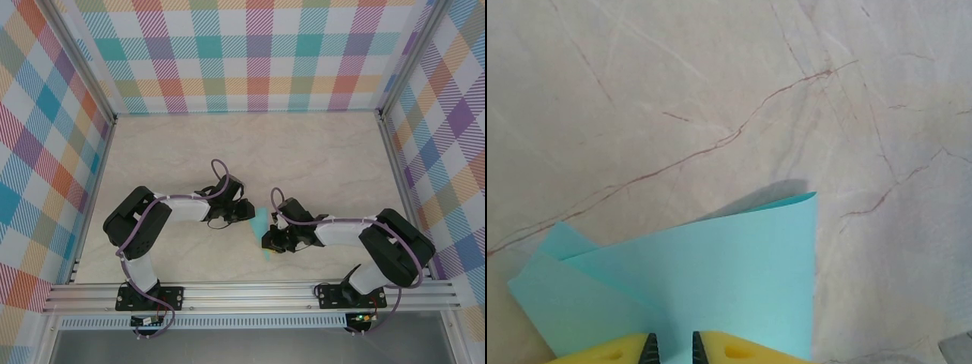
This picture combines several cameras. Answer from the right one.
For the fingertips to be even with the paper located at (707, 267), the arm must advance 1.3 cm.
